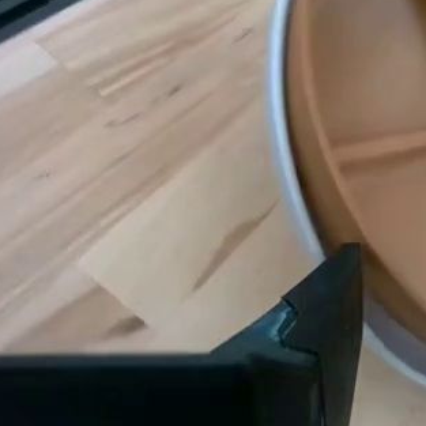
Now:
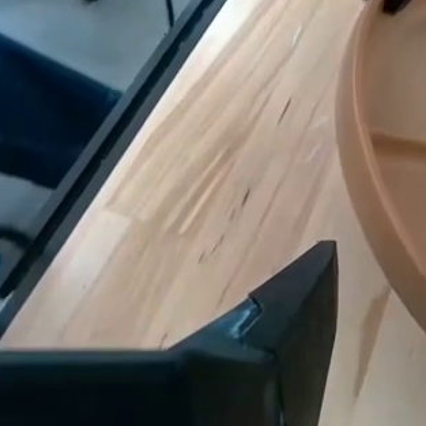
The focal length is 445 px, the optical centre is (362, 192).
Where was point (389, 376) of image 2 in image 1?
[229, 285]
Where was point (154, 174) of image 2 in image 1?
[98, 34]
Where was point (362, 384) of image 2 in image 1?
[203, 282]
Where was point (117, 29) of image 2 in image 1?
out of view
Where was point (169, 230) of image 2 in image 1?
[90, 87]
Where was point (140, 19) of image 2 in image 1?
out of view
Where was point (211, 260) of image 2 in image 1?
[117, 129]
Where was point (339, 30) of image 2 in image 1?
out of view
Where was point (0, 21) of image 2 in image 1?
out of view
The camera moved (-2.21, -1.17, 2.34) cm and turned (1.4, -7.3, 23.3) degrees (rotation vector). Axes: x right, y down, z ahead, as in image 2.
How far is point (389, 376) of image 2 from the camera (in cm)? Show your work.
In image 1: (229, 285)
Lens distortion: small
Corrected for the turn = (229, 285) rotated by (-1.4, 7.3, -23.3) degrees = (335, 327)
Shift in x = 335 - 389 = -54 px
Pixels from centre = 335 - 362 = -27 px
Depth = (focal length * move right - pixels from centre * move ahead) / shift = (445 * (-2.21) - (-27) * 2.34) / (-54) = (-983.45 - (-63.18)) / (-54) = -920.27 / (-54) = 17.0 cm
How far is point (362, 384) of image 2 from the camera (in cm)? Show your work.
In image 1: (203, 282)
Lens distortion: small
Corrected for the turn = (203, 282) rotated by (-1.4, 7.3, -23.3) degrees = (311, 333)
Shift in x = 311 - 362 = -51 px
Pixels from centre = 311 - 362 = -51 px
Depth = (focal length * move right - pixels from centre * move ahead) / shift = (445 * (-2.21) - (-51) * 2.34) / (-51) = (-983.45 - (-119.34)) / (-51) = -864.11 / (-51) = 16.9 cm
